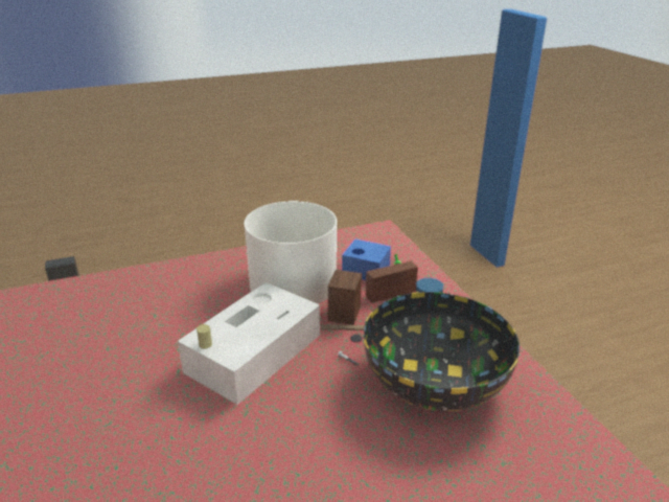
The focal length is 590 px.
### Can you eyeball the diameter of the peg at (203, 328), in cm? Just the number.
1.9

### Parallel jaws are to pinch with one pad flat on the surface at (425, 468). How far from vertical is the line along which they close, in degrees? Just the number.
0

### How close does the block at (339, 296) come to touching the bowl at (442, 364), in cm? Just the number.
6.7

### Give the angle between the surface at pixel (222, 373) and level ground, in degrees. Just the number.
90

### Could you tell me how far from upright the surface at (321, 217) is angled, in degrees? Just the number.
0

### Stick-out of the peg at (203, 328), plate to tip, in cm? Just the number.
2.8

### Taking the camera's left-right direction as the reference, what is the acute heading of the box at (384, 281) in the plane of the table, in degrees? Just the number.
25

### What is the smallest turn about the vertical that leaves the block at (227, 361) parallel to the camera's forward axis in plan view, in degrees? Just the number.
35

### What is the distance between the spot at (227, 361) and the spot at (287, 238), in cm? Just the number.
35.5

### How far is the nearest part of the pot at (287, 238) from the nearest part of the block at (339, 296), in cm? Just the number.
1.9

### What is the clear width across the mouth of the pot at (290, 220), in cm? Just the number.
15.1

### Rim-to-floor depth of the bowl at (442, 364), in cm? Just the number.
7.8

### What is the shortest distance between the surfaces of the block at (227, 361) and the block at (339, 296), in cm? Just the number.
3.7

